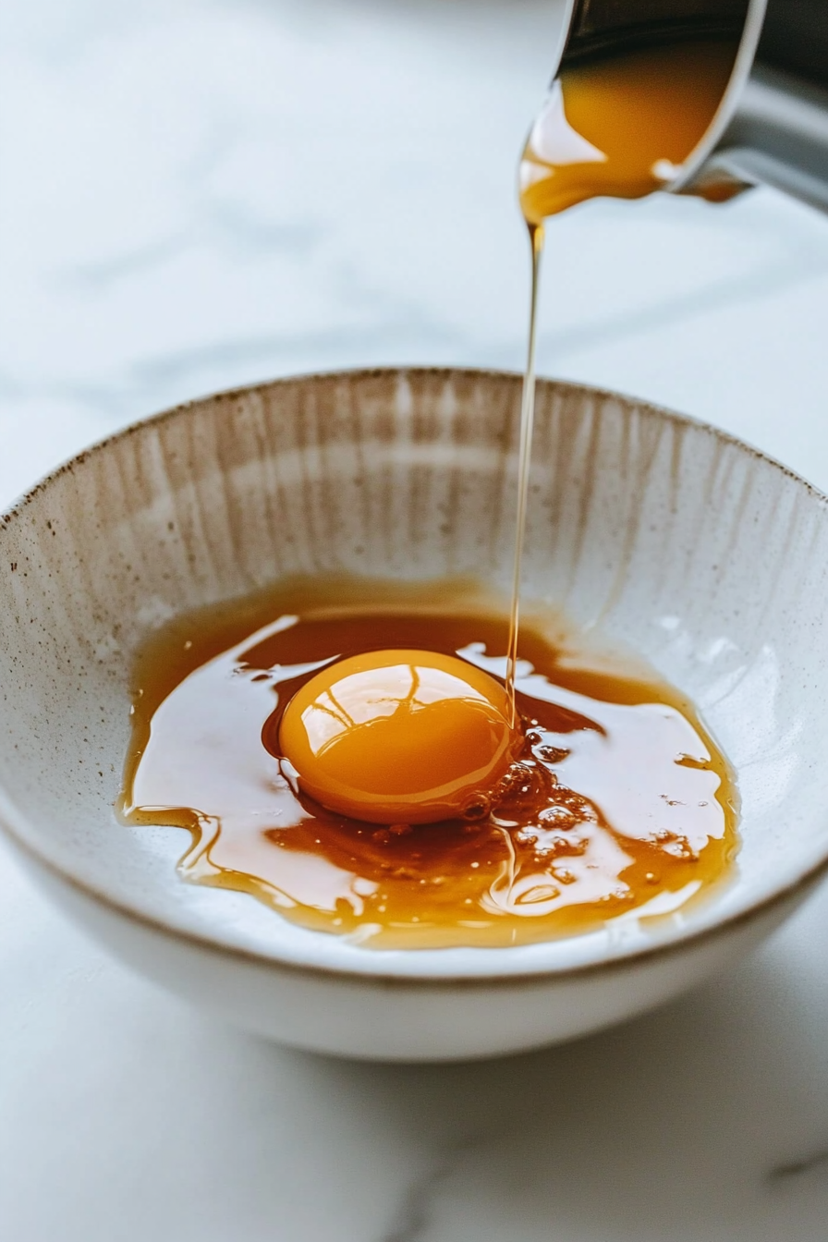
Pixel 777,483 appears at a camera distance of 15 inches.
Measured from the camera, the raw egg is 14 inches away.
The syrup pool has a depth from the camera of 14 inches.
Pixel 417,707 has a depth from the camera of 14 inches.
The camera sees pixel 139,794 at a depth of 14 inches.
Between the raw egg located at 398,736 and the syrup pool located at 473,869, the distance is 1 inch.
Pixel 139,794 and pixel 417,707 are 2 inches apart.
